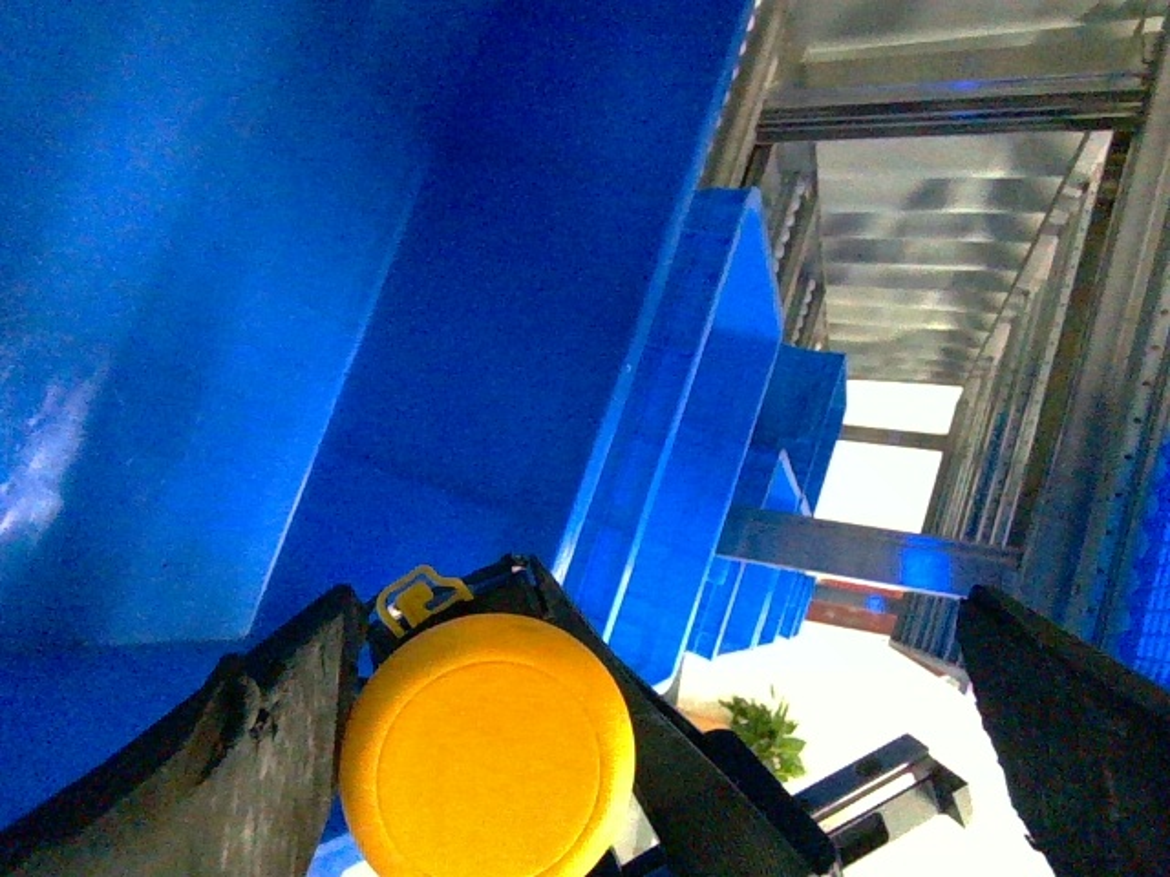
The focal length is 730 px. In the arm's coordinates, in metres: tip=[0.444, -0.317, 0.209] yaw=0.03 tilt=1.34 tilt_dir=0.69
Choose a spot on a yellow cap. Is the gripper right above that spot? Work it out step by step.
Yellow cap: pixel (485, 740)
Going straight down, the gripper lands at: (524, 594)
Offset right in the image: about -0.006 m
Offset up in the image: about -0.019 m
Image right, in the arm's axes = (cos(yaw), sin(yaw)) = (cos(0.03), sin(0.03)) = (1.000, 0.030)
Image up, in the arm's axes = (-sin(yaw), cos(yaw)) = (-0.030, 1.000)
Move = offset right * image right + offset up * image up = -0.006 * (1.000, 0.030) + (-0.019) * (-0.030, 1.000) = (-0.005, -0.019) m
New position = tip + move = (0.444, -0.317) + (-0.005, -0.019) = (0.439, -0.336) m
Distance to move = sqrt((-0.005)^2 + (-0.019)^2) = 0.01965 m
Lined up (within 0.02 m)? 0.01965 < 0.02, so yes
